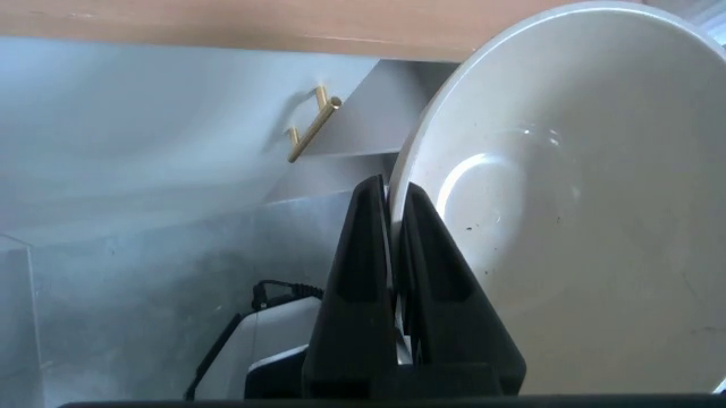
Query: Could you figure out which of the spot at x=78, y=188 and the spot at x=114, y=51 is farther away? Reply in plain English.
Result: As for the spot at x=78, y=188 and the spot at x=114, y=51, the farther away is the spot at x=78, y=188.
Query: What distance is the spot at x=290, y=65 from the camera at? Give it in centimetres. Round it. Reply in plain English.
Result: Measured from the camera, the spot at x=290, y=65 is 29 centimetres away.
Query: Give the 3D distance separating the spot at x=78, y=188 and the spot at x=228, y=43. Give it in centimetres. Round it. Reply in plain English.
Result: In the real scene, the spot at x=78, y=188 and the spot at x=228, y=43 are separated by 34 centimetres, point to point.
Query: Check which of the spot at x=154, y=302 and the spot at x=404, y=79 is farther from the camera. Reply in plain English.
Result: Of the two, the spot at x=154, y=302 and the spot at x=404, y=79, the farther is the spot at x=154, y=302.
